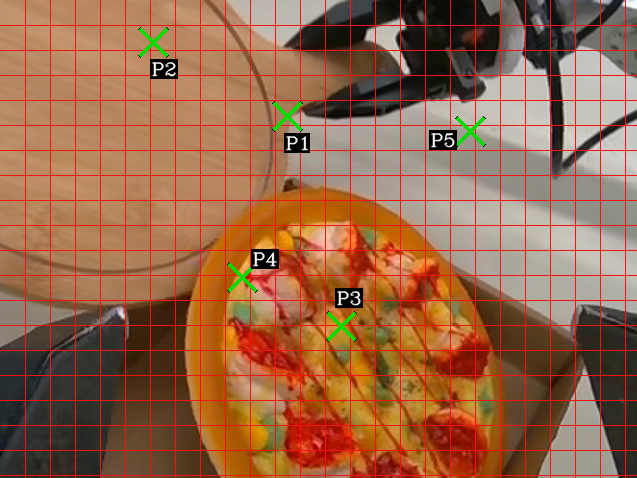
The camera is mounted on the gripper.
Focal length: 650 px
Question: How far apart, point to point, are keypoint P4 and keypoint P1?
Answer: 10.6 centimetres

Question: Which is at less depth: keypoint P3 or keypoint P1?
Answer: Keypoint P3

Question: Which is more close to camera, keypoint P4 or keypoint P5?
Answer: Keypoint P4

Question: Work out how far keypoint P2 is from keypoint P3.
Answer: 15.3 centimetres

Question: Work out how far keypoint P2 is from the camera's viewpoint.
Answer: 29.5 centimetres

